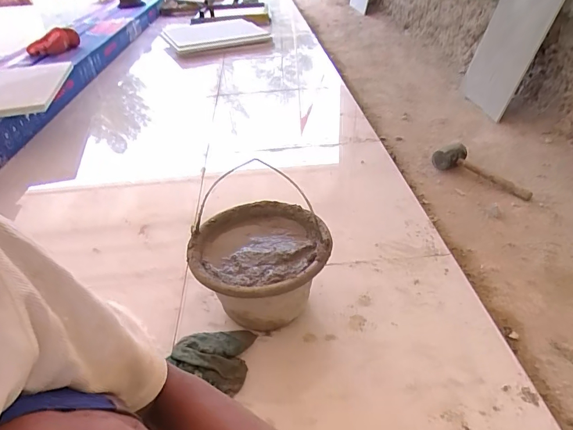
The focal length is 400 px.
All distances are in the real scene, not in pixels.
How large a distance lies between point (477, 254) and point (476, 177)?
13.12 inches

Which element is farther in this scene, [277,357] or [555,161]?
[555,161]

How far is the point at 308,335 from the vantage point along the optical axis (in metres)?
0.761

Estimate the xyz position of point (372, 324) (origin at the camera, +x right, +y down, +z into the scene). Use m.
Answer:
(0.164, 0.209, 0.772)

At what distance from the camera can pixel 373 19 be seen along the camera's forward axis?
2312 mm

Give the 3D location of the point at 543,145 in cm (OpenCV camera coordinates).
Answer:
(84.1, -22.8, 132.6)

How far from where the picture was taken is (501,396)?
0.637 metres

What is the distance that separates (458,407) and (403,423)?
0.310ft

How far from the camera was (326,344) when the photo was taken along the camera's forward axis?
746mm

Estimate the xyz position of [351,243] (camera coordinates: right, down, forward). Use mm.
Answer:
(153, 66, 948)

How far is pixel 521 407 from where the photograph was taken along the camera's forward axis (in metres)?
0.624

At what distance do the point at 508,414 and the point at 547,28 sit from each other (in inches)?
49.97

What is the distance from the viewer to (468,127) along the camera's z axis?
1.468 metres

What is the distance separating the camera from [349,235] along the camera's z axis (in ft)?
3.191

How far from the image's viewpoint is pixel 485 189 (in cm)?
115.4

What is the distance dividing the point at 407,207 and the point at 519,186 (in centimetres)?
35.4

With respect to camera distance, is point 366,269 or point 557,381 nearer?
point 557,381

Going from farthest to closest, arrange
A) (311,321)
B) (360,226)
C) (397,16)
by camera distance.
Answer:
(397,16) > (360,226) > (311,321)

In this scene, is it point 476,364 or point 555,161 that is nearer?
point 476,364

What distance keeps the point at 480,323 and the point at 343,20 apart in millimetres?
2214

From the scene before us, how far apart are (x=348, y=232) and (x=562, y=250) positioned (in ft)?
1.605

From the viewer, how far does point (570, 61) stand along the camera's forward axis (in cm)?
134.2

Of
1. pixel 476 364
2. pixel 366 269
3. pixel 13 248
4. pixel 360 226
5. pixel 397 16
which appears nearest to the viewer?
pixel 13 248
